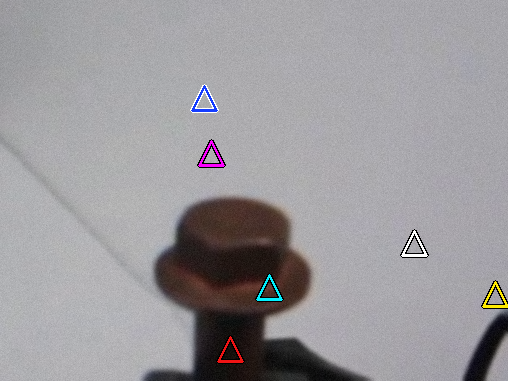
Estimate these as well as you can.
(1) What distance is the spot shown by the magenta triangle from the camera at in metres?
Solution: Looks like 0.759 metres.
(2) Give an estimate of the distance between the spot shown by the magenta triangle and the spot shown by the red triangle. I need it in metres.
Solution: I'd say 0.652 metres.
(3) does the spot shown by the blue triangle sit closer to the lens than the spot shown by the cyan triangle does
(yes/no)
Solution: No
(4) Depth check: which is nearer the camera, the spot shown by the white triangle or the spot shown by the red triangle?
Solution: The nearer one is the spot shown by the red triangle.
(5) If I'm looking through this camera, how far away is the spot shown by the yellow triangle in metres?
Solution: Approximately 0.675 metres.
